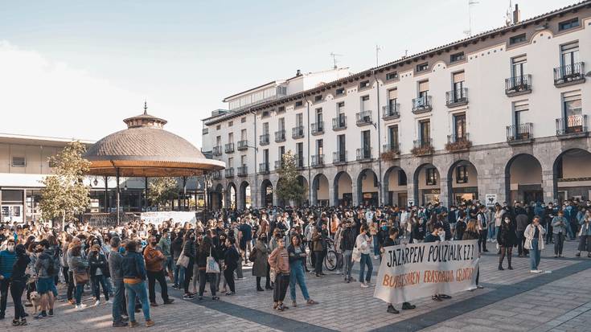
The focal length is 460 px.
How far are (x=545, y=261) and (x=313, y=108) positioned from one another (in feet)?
102

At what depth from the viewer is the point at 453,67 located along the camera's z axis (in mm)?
32688

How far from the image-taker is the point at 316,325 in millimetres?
8859

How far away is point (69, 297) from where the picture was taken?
11.8 meters

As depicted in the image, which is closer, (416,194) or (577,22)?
(577,22)

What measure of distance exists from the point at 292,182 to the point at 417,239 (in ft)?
76.7

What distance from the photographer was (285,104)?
47.9 meters

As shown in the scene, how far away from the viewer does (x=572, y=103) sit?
88.3ft

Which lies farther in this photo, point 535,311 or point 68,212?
point 68,212

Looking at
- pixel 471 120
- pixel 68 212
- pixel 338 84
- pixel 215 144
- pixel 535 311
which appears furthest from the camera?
pixel 215 144

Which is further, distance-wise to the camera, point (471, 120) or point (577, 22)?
point (471, 120)

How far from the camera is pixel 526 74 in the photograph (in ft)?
94.8

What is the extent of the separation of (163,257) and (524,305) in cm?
812

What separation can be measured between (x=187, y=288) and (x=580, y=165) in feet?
90.4

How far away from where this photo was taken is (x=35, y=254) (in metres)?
10.5

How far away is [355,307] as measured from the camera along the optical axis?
10.2 m

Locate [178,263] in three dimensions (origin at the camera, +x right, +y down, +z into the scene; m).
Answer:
(-3.10, 2.59, 12.20)

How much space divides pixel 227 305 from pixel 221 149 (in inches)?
1879

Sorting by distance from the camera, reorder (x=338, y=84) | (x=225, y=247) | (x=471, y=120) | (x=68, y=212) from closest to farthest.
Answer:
(x=225, y=247)
(x=68, y=212)
(x=471, y=120)
(x=338, y=84)

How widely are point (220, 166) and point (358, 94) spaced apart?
49.6ft

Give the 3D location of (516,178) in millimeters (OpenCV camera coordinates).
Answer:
(15660, 911, 32469)

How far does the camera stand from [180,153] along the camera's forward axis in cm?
2894

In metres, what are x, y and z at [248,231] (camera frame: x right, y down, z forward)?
(-1.82, 2.58, 17.91)
